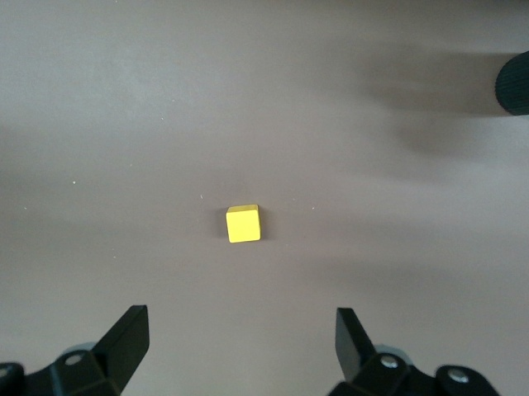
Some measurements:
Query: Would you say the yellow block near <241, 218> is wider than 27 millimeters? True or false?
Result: true
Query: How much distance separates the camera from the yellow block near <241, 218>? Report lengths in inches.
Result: 19.8 inches
